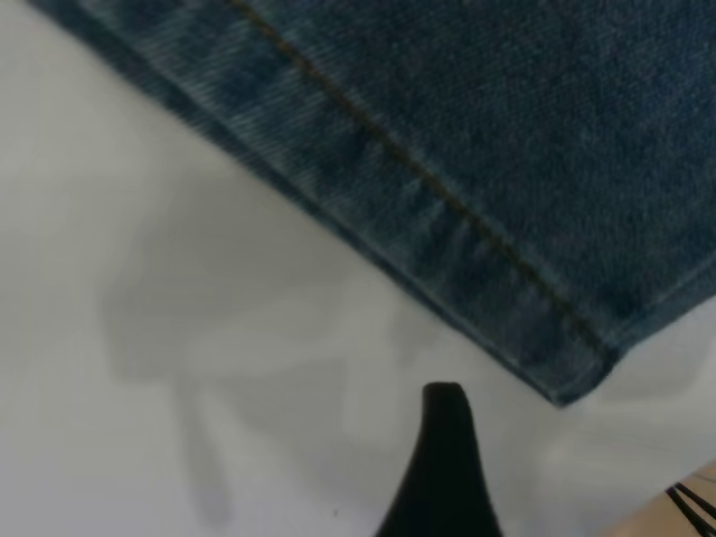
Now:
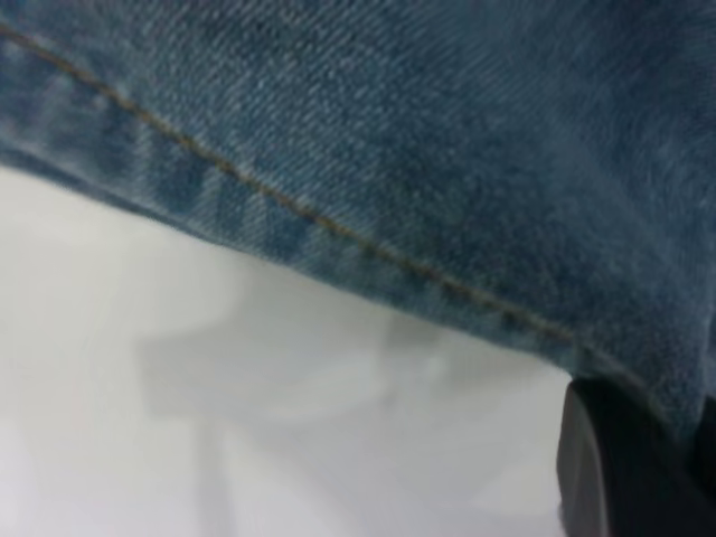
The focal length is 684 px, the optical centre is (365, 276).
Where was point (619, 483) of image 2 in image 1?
on the gripper
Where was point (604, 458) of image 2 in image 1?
on the gripper
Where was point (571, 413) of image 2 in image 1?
on the gripper
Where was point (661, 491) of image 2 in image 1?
on the gripper
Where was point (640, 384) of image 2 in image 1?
moved
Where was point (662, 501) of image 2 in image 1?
on the gripper
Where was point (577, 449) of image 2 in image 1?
on the gripper
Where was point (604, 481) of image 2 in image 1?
on the gripper
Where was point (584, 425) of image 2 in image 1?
on the gripper
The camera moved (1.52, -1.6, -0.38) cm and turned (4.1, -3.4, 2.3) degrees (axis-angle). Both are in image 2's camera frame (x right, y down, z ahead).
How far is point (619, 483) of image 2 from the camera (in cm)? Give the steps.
In image 1: it moves with the camera, so can't triangulate
Depth ≈ 9.3 cm
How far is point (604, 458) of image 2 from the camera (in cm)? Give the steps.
In image 1: it moves with the camera, so can't triangulate
Depth ≈ 10.0 cm
